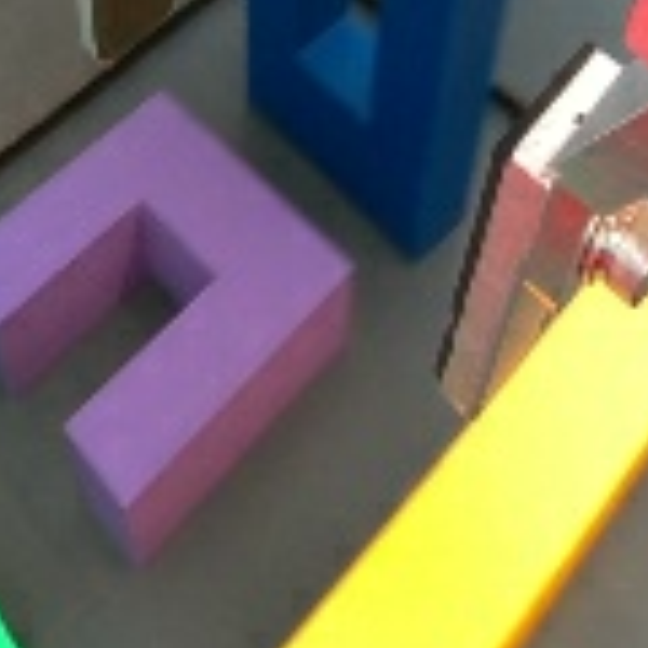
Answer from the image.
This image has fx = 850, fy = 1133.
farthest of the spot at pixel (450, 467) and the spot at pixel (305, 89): the spot at pixel (305, 89)
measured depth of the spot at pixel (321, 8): 33.3cm
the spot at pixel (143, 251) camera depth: 31.4cm
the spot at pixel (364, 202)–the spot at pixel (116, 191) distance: 9.9cm
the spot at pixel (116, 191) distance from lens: 30.0cm
